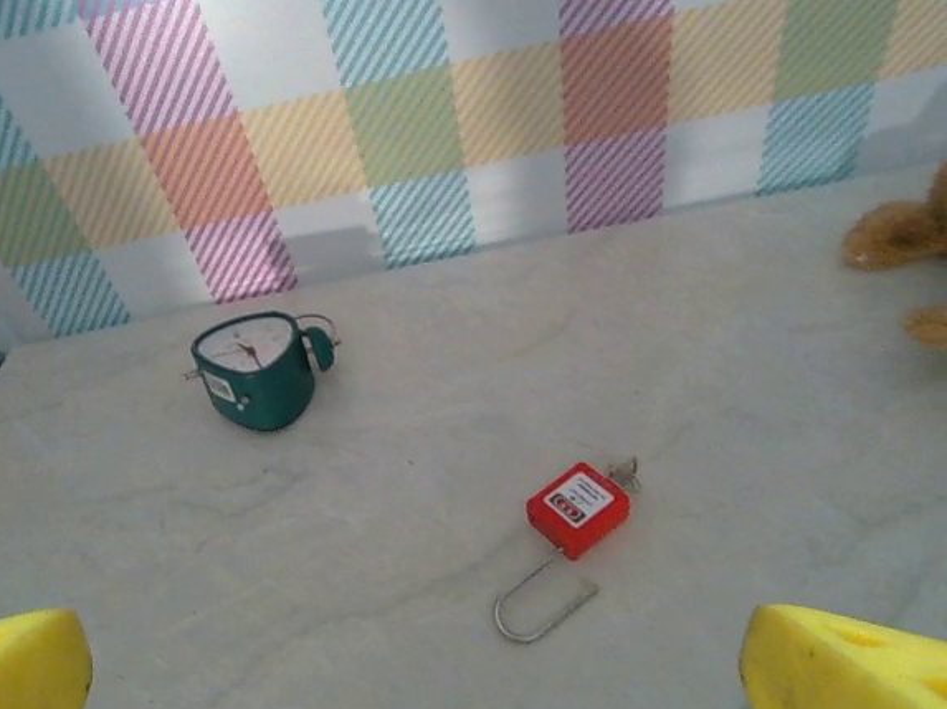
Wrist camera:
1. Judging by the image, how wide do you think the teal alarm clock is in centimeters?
Approximately 9.8 centimetres.
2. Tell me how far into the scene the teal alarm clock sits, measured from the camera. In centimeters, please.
Approximately 47.9 centimetres.
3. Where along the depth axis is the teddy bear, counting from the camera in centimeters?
Approximately 46.9 centimetres.
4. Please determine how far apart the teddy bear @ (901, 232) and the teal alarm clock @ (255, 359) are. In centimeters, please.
Approximately 48.2 centimetres.
